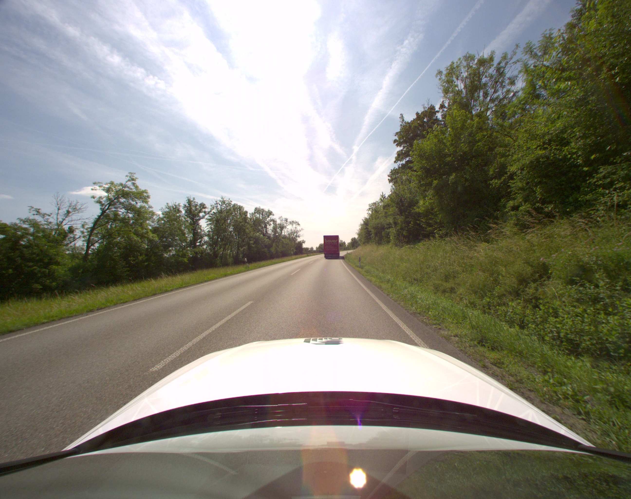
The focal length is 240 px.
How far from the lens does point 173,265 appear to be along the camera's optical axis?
115 feet

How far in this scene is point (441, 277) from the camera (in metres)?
8.66

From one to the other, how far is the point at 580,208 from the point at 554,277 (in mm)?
2963

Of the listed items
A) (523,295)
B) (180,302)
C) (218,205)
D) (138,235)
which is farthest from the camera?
(218,205)

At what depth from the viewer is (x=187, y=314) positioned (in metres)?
5.84

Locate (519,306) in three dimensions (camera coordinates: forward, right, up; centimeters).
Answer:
(483, 408, -117)

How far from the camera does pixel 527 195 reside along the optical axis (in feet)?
26.1

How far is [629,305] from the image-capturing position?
3.21m

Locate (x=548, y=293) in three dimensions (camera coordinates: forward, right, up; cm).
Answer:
(481, 465, -91)

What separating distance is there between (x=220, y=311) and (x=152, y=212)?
26.0 meters

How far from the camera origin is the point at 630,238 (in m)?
4.43

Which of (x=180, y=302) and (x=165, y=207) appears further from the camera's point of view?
(x=165, y=207)

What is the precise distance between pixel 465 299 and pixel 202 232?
4936 centimetres

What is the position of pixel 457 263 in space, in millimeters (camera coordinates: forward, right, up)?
(8596, 5010, -540)

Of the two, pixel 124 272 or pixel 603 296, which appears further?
pixel 124 272

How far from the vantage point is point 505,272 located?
19.9ft

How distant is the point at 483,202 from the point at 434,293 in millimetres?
5629

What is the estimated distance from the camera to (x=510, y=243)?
22.5 feet

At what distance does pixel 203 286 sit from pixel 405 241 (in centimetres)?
1520

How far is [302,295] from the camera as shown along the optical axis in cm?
797

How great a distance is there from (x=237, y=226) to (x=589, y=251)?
5560 centimetres

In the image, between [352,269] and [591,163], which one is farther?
[352,269]

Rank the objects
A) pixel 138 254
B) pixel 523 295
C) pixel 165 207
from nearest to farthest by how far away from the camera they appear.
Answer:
pixel 523 295 < pixel 138 254 < pixel 165 207
